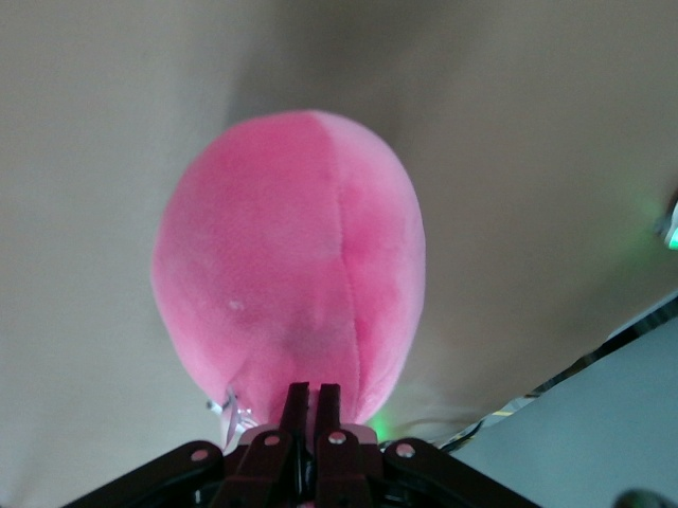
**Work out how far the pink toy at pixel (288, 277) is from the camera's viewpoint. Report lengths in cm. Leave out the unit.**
19.1

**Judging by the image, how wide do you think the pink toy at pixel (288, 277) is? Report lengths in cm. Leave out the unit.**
14.1

